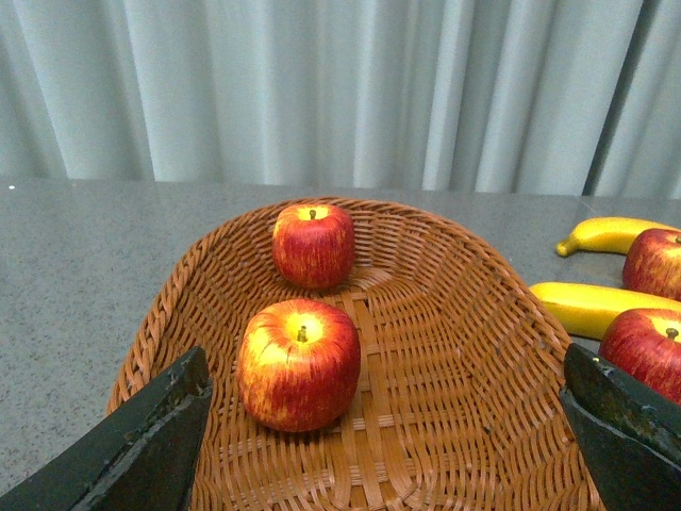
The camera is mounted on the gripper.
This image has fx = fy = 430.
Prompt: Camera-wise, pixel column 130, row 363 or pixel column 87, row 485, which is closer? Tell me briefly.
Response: Pixel column 87, row 485 is in front.

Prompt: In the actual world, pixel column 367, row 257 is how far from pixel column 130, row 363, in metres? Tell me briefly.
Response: It comes to 0.231 m.

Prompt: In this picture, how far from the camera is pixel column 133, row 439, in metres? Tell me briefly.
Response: Looks like 0.070 m.

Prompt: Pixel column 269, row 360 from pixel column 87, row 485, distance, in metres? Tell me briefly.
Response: Somewhere around 0.151 m.

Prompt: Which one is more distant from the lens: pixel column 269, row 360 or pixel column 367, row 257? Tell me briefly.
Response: It's pixel column 367, row 257.

